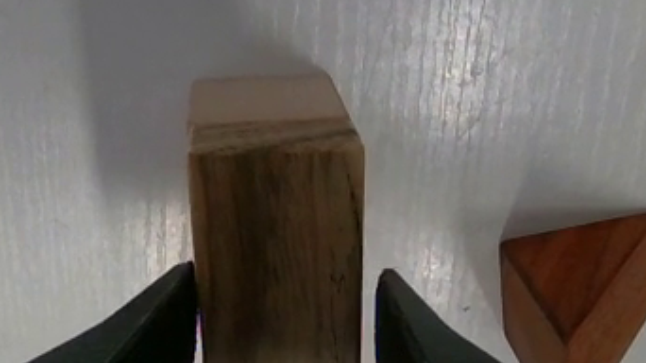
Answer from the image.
If the aim is to nudge the upright tan block near 278,263 so it ends up nearer the red wedge, should the gripper contact the upright tan block near 278,263 on its left or right side from the camera's perspective? Answer: Left.
Viewing the camera frame through a mirror by mistake, on which side of the gripper would the red wedge seem to be, right or left? Answer: Left.
